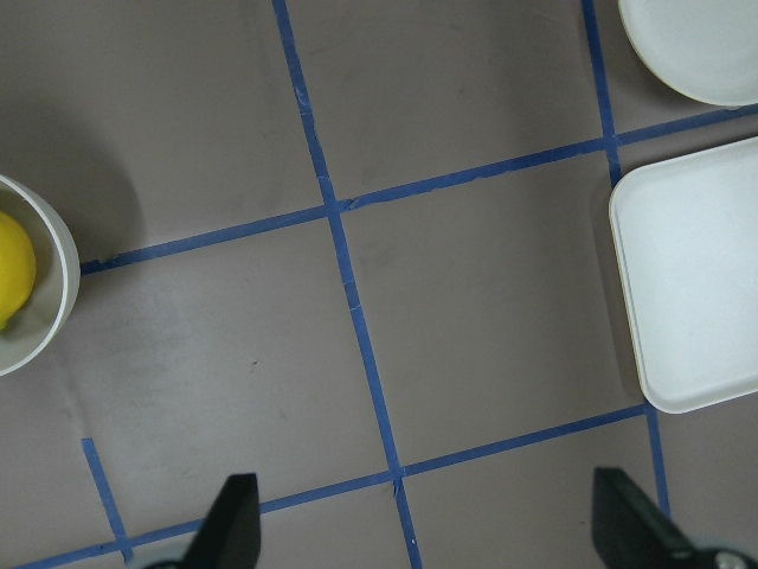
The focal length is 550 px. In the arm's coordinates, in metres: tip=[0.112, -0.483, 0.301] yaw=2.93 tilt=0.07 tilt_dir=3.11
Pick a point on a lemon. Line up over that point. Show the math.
Lemon: at (17, 251)
Spot straight below the gripper: (370, 318)
Error right in the image ≈ -0.256 m
Error up in the image ≈ 0.064 m
Image right, in the arm's axes = (cos(yaw), sin(yaw)) = (cos(2.93), sin(2.93)) = (-0.978, 0.210)
Image up, in the arm's axes = (-sin(yaw), cos(yaw)) = (-0.210, -0.978)
Move = error right × image right + error up × image up = -0.256 × (-0.978, 0.210) + 0.064 × (-0.210, -0.978) = (0.237, -0.116) m
Goal = tip + move = (0.112, -0.483) + (0.237, -0.116) = (0.349, -0.599) m
Distance to move = √(0.237² + (-0.116)²) = 0.264 m
Lined up before moving (within 0.02 m)? 0.264 ≥ 0.02, so no
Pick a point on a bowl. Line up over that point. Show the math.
Bowl: at (36, 325)
Spot straight below the gripper: (370, 318)
Error right in the image ≈ -0.265 m
Error up in the image ≈ 0.004 m
Image right, in the arm's axes = (cos(yaw), sin(yaw)) = (cos(2.93), sin(2.93)) = (-0.978, 0.210)
Image up, in the arm's axes = (-sin(yaw), cos(yaw)) = (-0.210, -0.978)
Move = error right × image right + error up × image up = -0.265 × (-0.978, 0.210) + 0.004 × (-0.210, -0.978) = (0.258, -0.060) m
Goal = tip + move = (0.112, -0.483) + (0.258, -0.060) = (0.370, -0.543) m
Distance to move = √(0.258² + (-0.060)²) = 0.265 m
Lined up before moving (within 0.02 m)? 0.265 ≥ 0.02, so no
